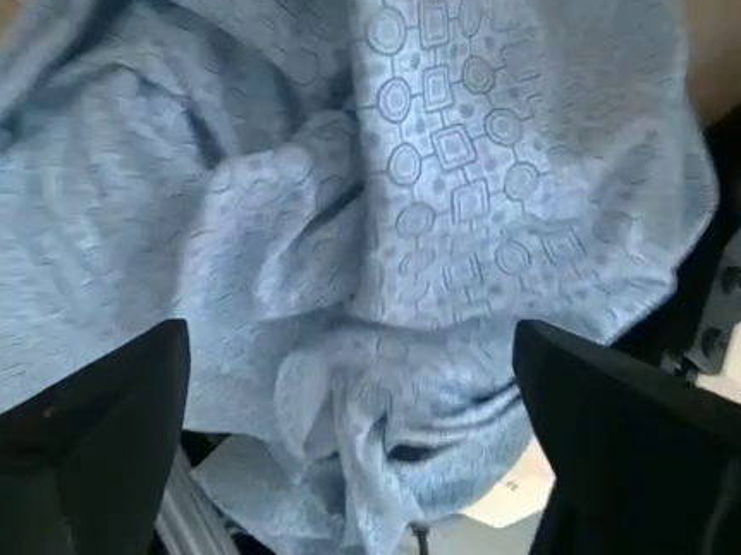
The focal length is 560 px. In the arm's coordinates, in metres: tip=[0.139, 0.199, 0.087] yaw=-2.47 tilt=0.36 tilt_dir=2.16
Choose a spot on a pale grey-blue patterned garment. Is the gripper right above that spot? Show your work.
Pale grey-blue patterned garment: at (353, 195)
Going straight down, the gripper lands at: (356, 180)
Offset right in the picture ~ -0.001 m
Offset up in the picture ~ -0.004 m
Picture right, in the arm's axes = (cos(yaw), sin(yaw)) = (cos(-2.47), sin(-2.47)) = (-0.783, -0.622)
Picture up, in the arm's axes = (-sin(yaw), cos(yaw)) = (0.622, -0.783)
Move = offset right * picture right + offset up * picture up = -0.001 * (-0.783, -0.622) + (-0.004) * (0.622, -0.783) = (-0.002, 0.004) m
New position = tip + move = (0.139, 0.199) + (-0.002, 0.004) = (0.137, 0.203) m
Distance to move = sqrt((-0.002)**2 + 0.004**2) = 0.004 m
Lined up (within 0.02 m)? 0.004 < 0.02, so yes
